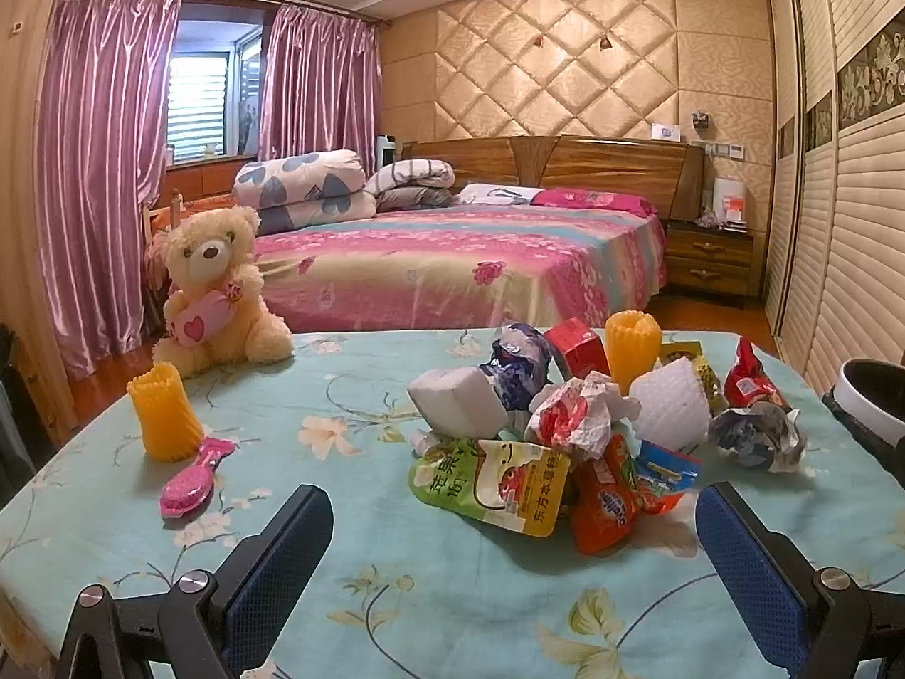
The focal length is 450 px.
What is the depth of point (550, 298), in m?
0.869
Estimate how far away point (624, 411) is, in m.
0.300
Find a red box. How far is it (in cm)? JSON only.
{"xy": [578, 351], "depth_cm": 35.3}
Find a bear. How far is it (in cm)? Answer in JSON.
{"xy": [210, 264], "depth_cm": 43.4}
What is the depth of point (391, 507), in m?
0.292
